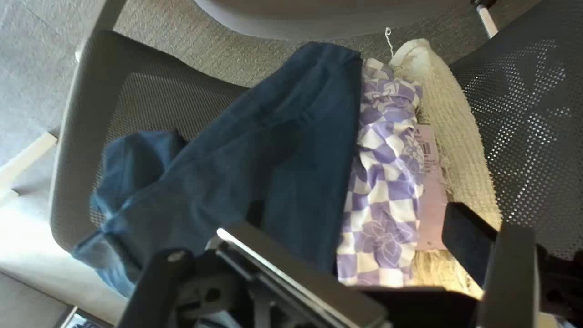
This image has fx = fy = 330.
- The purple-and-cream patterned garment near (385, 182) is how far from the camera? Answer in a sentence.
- It's roughly 8.9 in from the lens.
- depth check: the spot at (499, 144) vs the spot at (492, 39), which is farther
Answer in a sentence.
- The spot at (492, 39) is the more distant one.
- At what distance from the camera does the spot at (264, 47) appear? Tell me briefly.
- Estimated at 53.7 in.
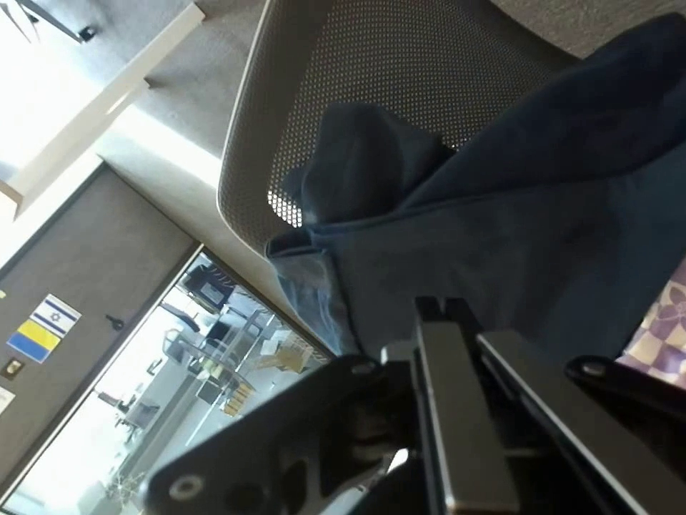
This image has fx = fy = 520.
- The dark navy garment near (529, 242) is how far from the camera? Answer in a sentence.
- It's roughly 10.5 in from the lens.
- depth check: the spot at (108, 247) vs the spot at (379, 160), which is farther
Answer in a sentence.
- The spot at (108, 247) is the more distant one.
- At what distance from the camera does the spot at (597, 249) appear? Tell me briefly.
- Estimated at 10.3 in.
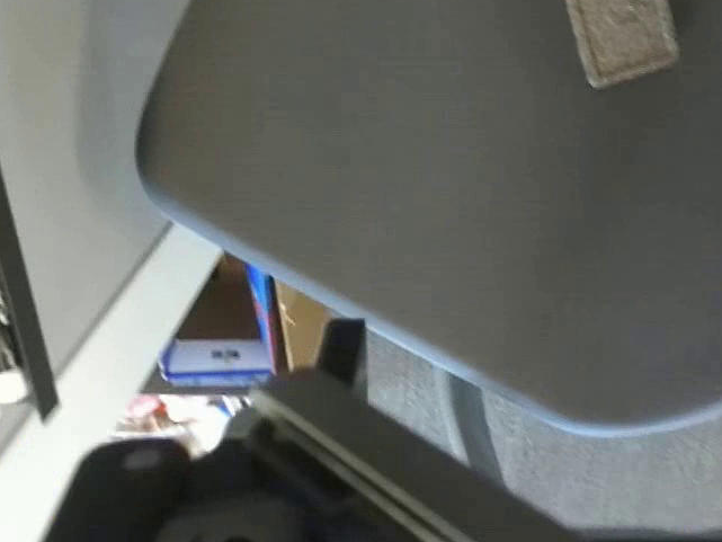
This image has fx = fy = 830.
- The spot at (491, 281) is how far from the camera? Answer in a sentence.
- It's roughly 21.4 in from the lens.
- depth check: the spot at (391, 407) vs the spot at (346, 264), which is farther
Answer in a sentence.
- The spot at (391, 407) is the more distant one.
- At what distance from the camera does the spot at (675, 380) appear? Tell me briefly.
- Estimated at 21.9 in.
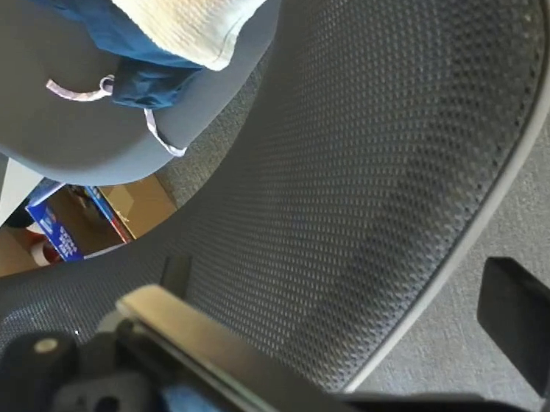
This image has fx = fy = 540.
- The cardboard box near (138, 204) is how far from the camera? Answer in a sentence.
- It's roughly 52.6 in from the lens.
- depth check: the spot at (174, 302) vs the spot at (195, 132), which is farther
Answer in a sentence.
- The spot at (195, 132) is the more distant one.
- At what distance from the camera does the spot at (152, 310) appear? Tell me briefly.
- Estimated at 4.4 in.
